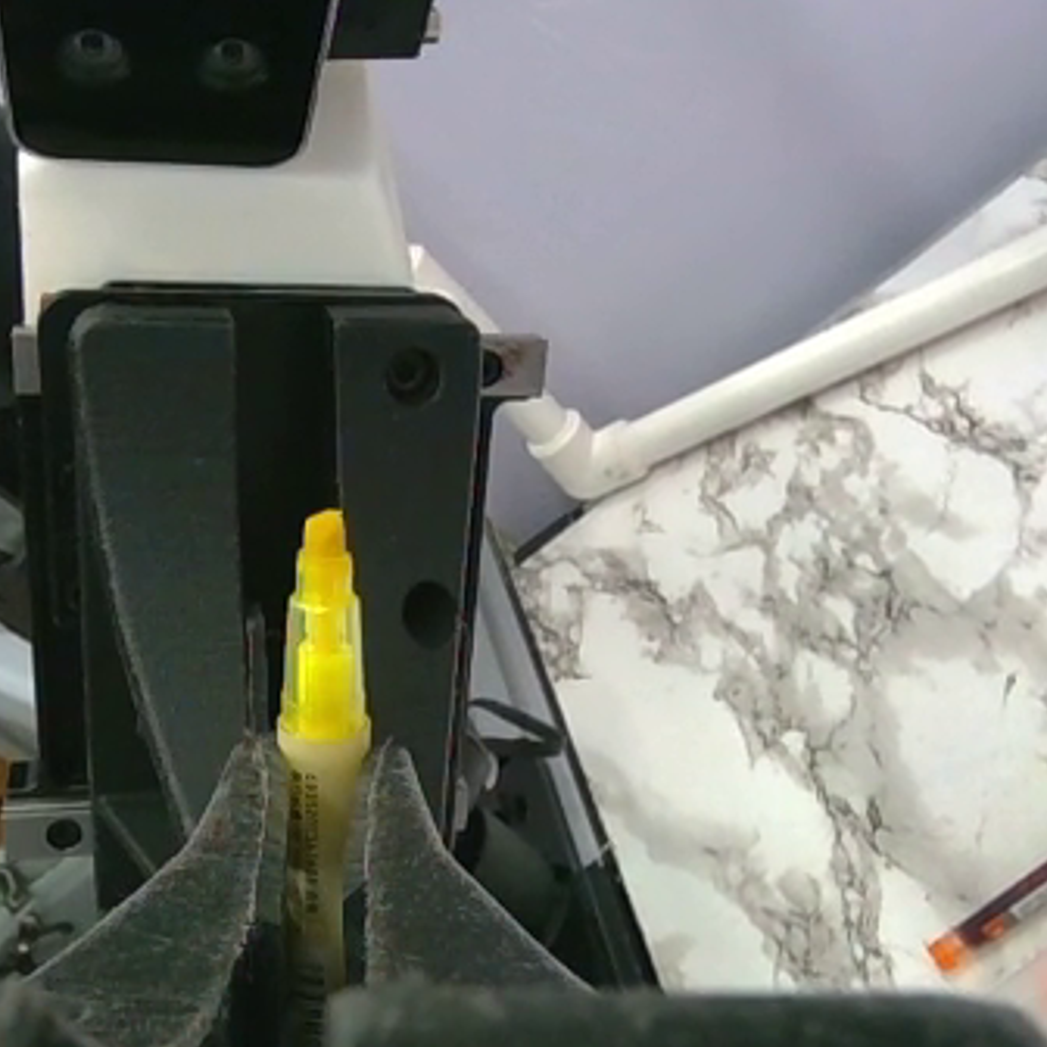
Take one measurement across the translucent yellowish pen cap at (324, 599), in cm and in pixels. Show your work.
Real span ~ 2.5 cm
Endpoints: (324, 512), (324, 740)
Span in pixels = 740 - 512 = 228 px
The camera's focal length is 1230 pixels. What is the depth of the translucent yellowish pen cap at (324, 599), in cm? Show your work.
Distance = focal length * real span / span in pixels = 1230 * 2.5 / 228 = 13.5 cm
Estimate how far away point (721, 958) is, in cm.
45.3
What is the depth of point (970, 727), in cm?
43.9
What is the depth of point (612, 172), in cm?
63.3
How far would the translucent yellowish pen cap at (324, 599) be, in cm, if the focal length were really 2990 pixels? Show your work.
Distance = focal length * real span / span in pixels = 2990 * 2.5 / 228 = 32.8 cm
